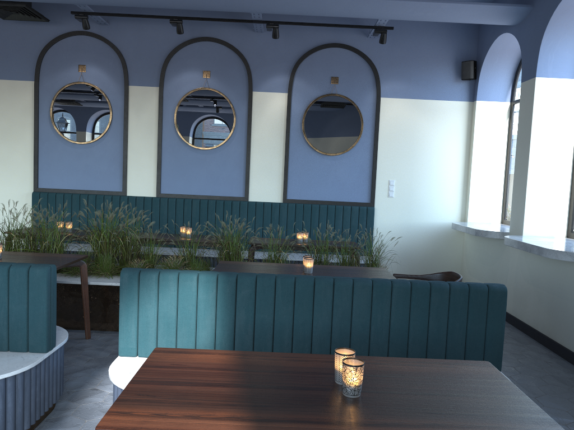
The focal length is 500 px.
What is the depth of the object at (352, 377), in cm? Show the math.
Opposite edges: (353, 358), (350, 397)
Real size ≈ 14.1 cm
Size in pixels = √((353 − 350)² + (397 − 358)²) = 39 px
Distance from the camera = focal length × real size ÷ size in pixels = 500 × 14.1 ÷ 39 = 180.8 cm
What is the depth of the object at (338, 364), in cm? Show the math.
Opposite edges: (341, 347), (341, 385)
Real size ≈ 14.1 cm
Size in pixels = 385 − 347 = 38 px
Distance from the camera = focal length × real size ÷ size in pixels = 500 × 14.1 ÷ 38 = 185.5 cm
